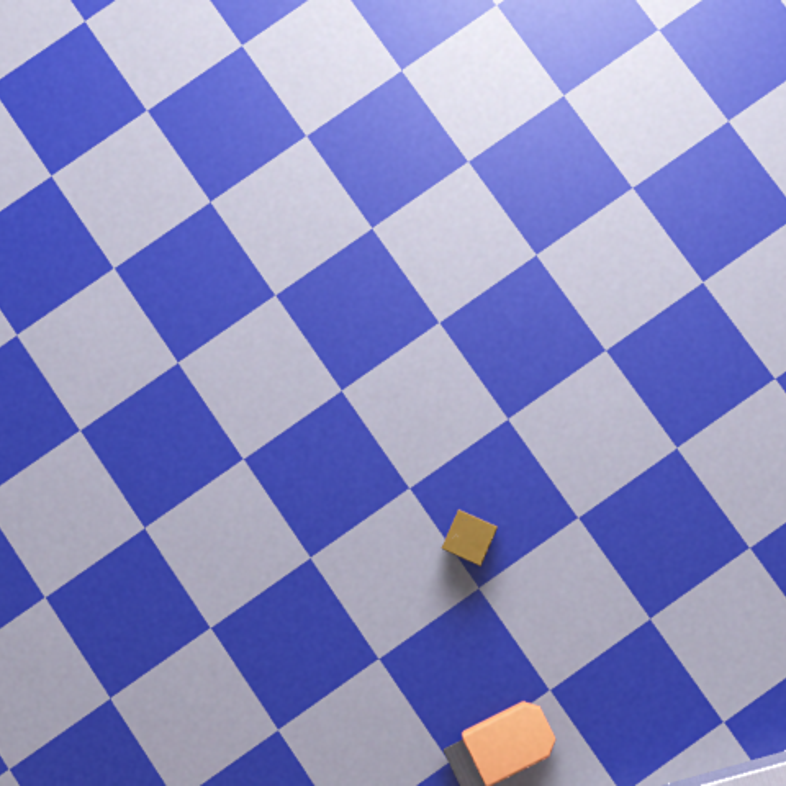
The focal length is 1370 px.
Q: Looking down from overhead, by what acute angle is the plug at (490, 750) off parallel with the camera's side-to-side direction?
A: 26 degrees
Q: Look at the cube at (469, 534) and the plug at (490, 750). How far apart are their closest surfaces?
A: 2.5 in
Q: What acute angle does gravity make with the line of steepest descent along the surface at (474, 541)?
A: 90 degrees
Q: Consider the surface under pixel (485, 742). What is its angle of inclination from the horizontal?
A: 0 degrees
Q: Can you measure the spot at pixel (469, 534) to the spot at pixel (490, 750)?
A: 3.8 in
